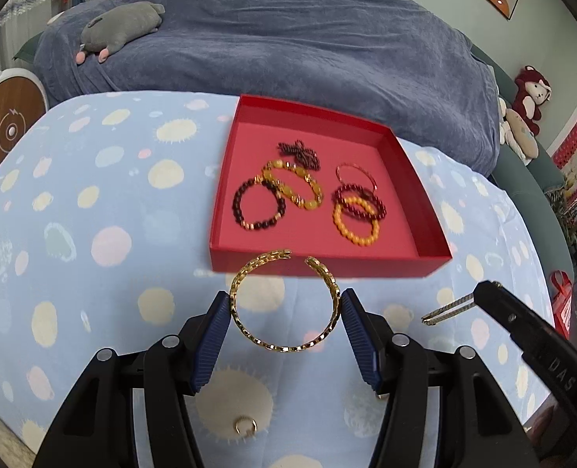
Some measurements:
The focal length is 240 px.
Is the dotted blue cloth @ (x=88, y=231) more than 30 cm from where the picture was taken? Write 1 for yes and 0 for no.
0
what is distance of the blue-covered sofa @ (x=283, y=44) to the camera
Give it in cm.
74.8 cm
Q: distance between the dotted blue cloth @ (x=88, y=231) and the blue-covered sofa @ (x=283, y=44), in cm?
96.4 cm
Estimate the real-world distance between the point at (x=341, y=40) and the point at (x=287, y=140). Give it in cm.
91.4 cm
